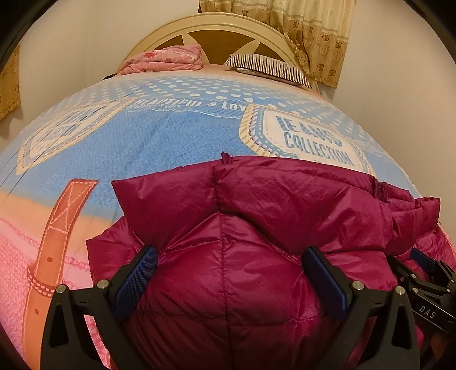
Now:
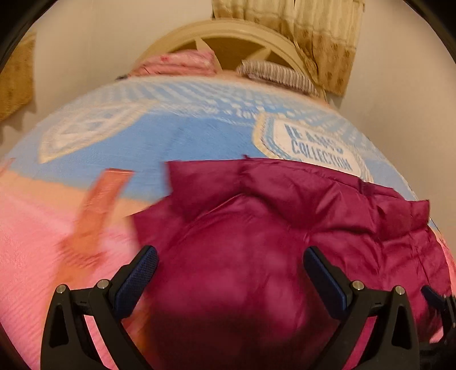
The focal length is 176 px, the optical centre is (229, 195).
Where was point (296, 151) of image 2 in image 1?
[290, 145]
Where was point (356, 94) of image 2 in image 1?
[348, 85]
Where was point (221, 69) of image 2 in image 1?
[209, 63]
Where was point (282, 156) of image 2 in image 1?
[274, 152]
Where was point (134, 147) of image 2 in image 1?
[103, 151]
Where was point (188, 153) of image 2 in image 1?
[162, 155]
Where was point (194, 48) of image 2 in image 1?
[181, 43]
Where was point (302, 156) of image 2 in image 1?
[297, 150]
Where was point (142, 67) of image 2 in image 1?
[127, 65]
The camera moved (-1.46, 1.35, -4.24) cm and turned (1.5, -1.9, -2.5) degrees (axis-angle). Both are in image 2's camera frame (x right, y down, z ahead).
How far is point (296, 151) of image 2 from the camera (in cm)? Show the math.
In image 1: (290, 145)
Lens distortion: too large to triangulate
Depth: about 32.2 cm
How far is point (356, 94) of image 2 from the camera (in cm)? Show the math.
In image 1: (348, 85)
Lens distortion: too large to triangulate
Depth: about 124.0 cm
